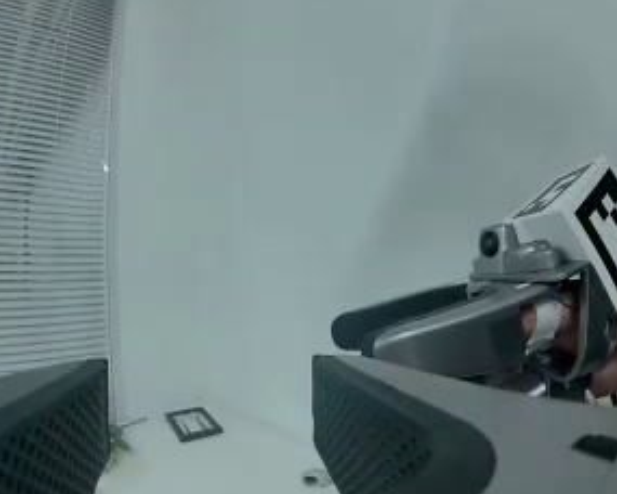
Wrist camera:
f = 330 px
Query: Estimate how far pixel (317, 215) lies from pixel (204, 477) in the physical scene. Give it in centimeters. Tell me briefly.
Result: The vector from pixel (204, 477) to pixel (317, 215) has a length of 62.2 centimeters.
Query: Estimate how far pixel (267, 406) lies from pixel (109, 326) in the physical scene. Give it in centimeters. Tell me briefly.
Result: The vector from pixel (109, 326) to pixel (267, 406) has a length of 48.7 centimeters.
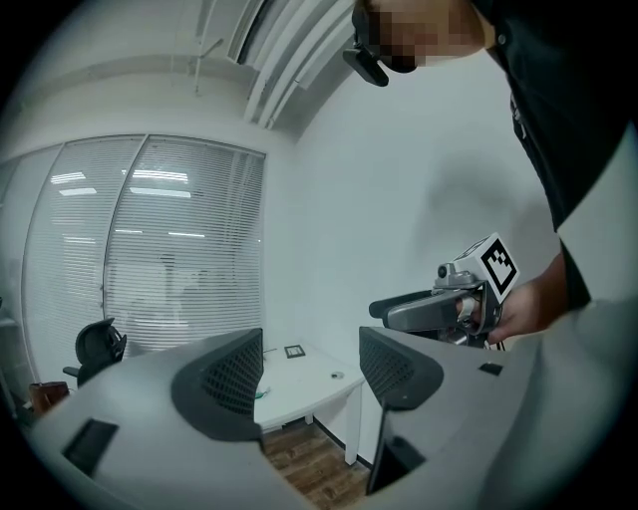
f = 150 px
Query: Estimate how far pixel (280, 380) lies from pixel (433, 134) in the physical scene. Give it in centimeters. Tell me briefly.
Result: The vector from pixel (433, 134) to pixel (280, 380) has a length of 125.6 centimeters.
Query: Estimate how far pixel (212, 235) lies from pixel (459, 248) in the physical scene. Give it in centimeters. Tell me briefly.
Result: The vector from pixel (459, 248) to pixel (212, 235) has a length of 129.1 centimeters.
